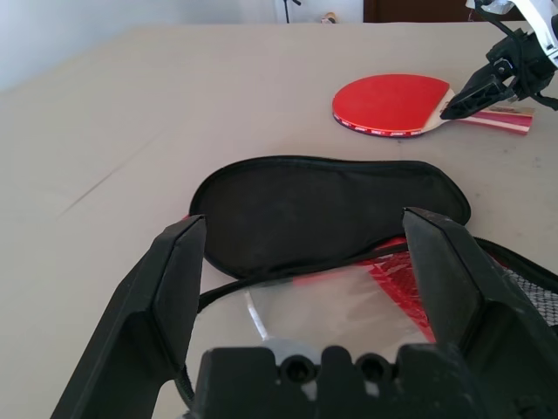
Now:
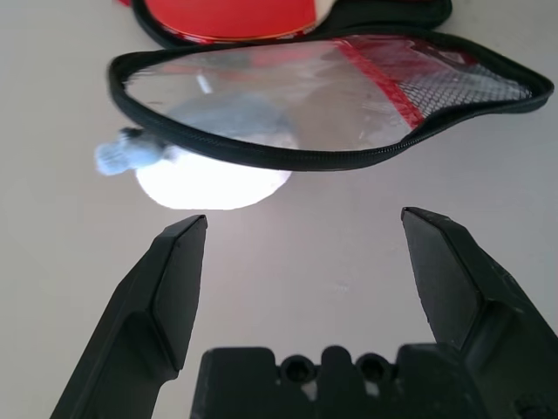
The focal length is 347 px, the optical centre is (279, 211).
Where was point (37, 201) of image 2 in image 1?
out of view
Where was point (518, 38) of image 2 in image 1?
[531, 225]
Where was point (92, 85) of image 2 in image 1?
hidden
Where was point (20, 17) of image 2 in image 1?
[94, 260]
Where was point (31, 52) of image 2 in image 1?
[99, 292]
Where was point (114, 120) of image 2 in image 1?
hidden
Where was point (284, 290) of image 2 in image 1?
out of view
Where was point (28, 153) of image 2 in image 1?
hidden
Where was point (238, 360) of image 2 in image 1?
on the gripper
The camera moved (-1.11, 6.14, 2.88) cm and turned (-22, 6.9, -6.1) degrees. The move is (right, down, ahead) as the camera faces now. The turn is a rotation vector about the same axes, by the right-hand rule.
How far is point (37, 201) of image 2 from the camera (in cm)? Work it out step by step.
In image 1: out of view, so can't triangulate
Depth by eye ≈ 22.7 cm
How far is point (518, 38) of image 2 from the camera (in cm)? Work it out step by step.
In image 1: (531, 225)
Lens distortion: small
Without the rotation = (531, 225) rotated by (22, -6.9, 6.1) degrees = (485, 116)
Shift in y = 116 - 38 = 78 px
Pixels from centre = 116 - 211 = -95 px
Depth = (focal length × move down - pixels from centre × move ahead) / shift = (347 × 6.14 - (-95) × 2.88) / 78 = (2130.58 - (-273.6)) / 78 = 2404.18 / 78 = 30.8 cm
